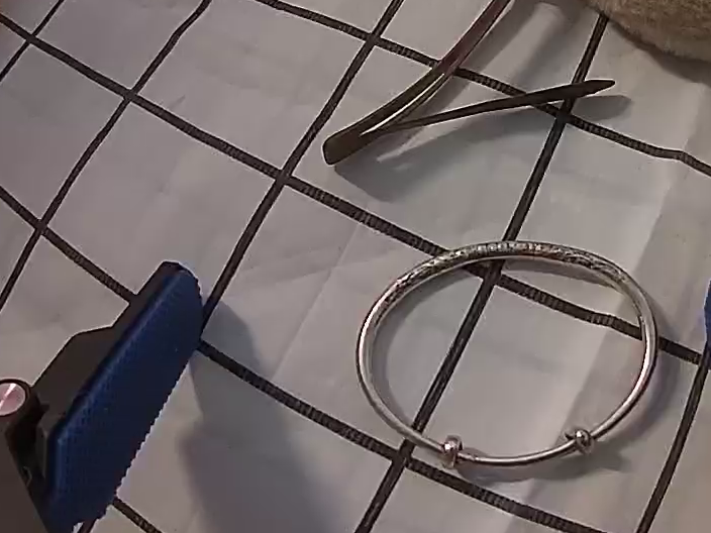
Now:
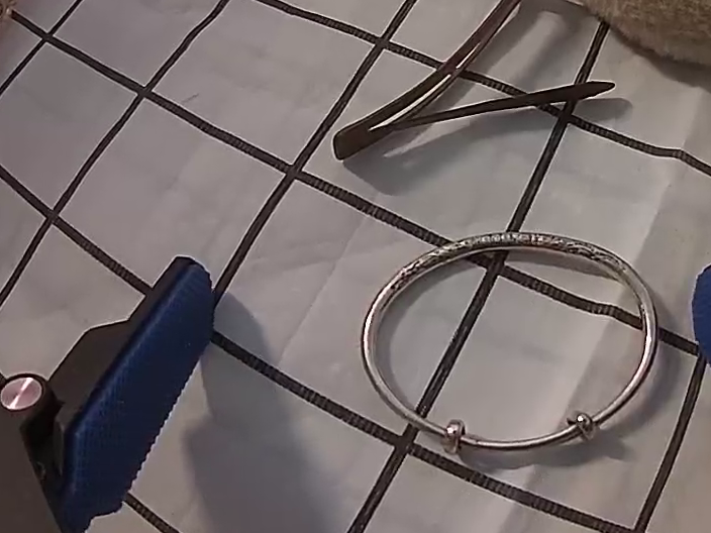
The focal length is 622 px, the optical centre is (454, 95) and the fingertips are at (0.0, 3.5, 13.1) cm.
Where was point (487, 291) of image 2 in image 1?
[485, 299]
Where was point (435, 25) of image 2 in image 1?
[428, 18]
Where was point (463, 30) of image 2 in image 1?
[457, 25]
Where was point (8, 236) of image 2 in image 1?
out of view
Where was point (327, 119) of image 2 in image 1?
[318, 120]
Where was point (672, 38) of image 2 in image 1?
[674, 34]
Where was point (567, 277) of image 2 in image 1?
[565, 285]
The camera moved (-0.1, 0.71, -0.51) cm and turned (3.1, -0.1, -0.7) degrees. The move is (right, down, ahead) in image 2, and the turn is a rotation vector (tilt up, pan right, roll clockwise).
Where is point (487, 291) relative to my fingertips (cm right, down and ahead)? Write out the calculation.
Match in image 1: (485, 299)
Lens distortion: small
With the camera's turn undone = (485, 299) rotated by (-3.1, 0.1, 0.7) degrees = (484, 337)
Shift in y = 337 - 291 = 46 px
Pixels from centre = 337 - 95 = 242 px
Depth = (focal length · move down - pixels from centre · move ahead) / shift = (622 · 0.71 - 242 · (-0.51)) / 46 = (441.62 - (-123.42)) / 46 = 565.04 / 46 = 12.3 cm
Right of the camera = (x - centre x) · depth / focal length = (487 - 454) · 12.3 / 622 = 0.7 cm
Down from the camera = (y - centre y) · depth / focal length = (291 - 95) · 12.3 / 622 = 3.9 cm
From the fingertips = (right, down, depth) - fingertips = (0.7, 3.9, 12.3) - (0.0, 3.5, 13.1) = (0.7, 0.4, -0.8) cm
Between the fingers? yes
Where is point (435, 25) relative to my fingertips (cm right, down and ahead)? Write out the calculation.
Match in image 1: (428, 18)
Lens distortion: small
With the camera's turn undone = (428, 18) rotated by (-3.1, 0.1, 0.7) degrees = (430, 52)
Shift in y = 52 - 25 = 27 px
Pixels from centre = 52 - 95 = -43 px
Depth = (focal length · move down - pixels from centre · move ahead) / shift = (622 · 0.71 - (-43) · (-0.51)) / 27 = (441.62 - 21.93) / 27 = 419.69 / 27 = 15.5 cm
Right of the camera = (x - centre x) · depth / focal length = (435 - 454) · 15.5 / 622 = -0.5 cm
Down from the camera = (y - centre y) · depth / focal length = (25 - 95) · 15.5 / 622 = -1.7 cm
From the fingertips = (right, down, depth) - fingertips = (-0.5, -1.7, 15.5) - (0.0, 3.5, 13.1) = (-0.5, -5.2, 2.4) cm
Between the fingers? no
